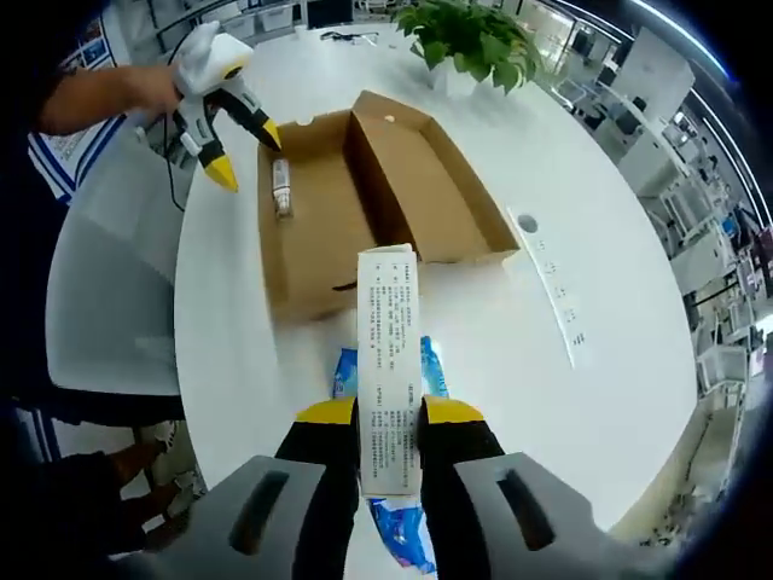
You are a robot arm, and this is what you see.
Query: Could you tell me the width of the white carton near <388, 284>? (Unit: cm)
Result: 2.6 cm
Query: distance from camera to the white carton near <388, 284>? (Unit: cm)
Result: 11.5 cm
